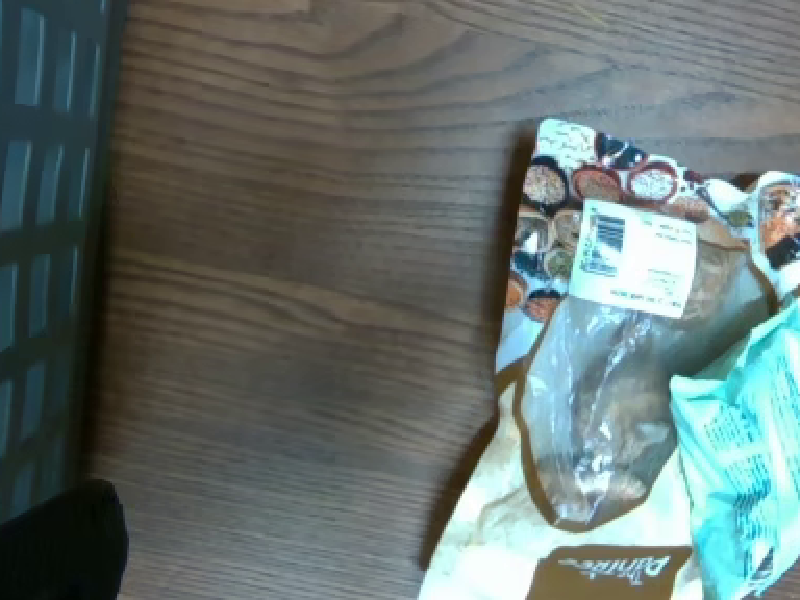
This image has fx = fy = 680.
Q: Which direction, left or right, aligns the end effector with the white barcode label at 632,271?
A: Right.
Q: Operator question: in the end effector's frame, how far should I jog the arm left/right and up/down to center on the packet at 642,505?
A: Right by 7.4 centimeters, down by 14.4 centimeters.
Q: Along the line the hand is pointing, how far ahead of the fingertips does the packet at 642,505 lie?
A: 15.0 centimeters.
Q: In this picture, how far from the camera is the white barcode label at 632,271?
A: 27.5 centimeters.
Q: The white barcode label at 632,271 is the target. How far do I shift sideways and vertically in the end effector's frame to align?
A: Right by 6.5 centimeters, down by 4.5 centimeters.
